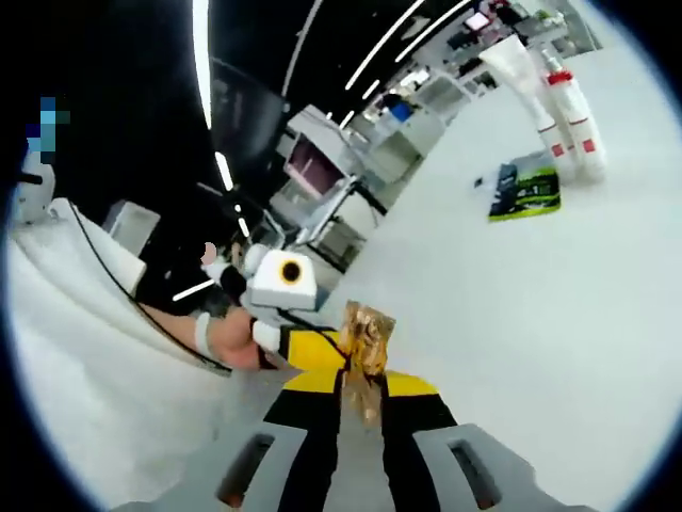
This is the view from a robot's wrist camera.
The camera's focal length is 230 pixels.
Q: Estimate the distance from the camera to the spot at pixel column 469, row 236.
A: Approximately 11.5 in.
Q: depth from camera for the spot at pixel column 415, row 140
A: Approximately 97.4 in.
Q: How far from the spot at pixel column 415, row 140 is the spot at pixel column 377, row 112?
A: Approximately 97.4 in.
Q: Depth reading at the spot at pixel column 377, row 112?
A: Approximately 163.0 in.
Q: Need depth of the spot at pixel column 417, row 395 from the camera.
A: Approximately 3.1 in.
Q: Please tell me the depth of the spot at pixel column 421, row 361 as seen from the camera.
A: Approximately 8.9 in.
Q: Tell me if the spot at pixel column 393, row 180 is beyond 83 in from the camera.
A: Yes.
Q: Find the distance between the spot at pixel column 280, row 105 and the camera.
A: Approximately 18.4 in.
